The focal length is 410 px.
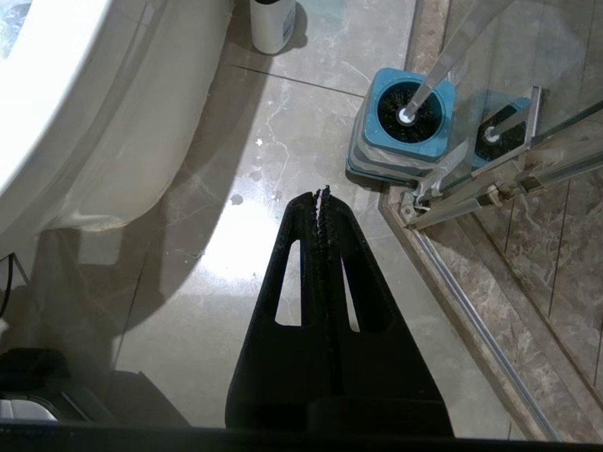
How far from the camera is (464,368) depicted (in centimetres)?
62.5

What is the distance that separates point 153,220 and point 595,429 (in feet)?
2.287

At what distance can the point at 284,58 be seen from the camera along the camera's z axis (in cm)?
65.9

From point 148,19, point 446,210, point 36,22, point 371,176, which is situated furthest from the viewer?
point 371,176

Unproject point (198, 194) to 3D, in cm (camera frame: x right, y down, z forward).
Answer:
(-16.5, -5.1, 62.4)

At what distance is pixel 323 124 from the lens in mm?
657

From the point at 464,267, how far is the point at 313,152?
0.284m

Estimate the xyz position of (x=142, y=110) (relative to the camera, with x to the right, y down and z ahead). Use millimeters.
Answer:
(-186, -134, 454)

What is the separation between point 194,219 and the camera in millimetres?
619

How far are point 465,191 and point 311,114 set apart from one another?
0.311 m

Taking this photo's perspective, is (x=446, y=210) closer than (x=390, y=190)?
Yes

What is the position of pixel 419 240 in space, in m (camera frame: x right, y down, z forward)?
(0.167, 0.020, 0.598)

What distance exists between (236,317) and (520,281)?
431 mm

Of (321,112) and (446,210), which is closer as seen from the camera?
(446,210)

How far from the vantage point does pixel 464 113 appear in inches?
18.04

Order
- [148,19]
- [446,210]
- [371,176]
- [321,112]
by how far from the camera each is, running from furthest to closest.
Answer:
[321,112] > [371,176] > [446,210] > [148,19]

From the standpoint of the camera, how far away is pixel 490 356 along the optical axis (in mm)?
591

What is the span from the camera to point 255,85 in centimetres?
65.0

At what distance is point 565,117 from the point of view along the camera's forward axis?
0.293 metres

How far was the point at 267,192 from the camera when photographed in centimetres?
63.4

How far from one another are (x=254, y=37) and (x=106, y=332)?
19.97 inches

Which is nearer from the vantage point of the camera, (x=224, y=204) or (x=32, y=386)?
(x=32, y=386)

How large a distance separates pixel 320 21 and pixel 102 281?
0.548 meters
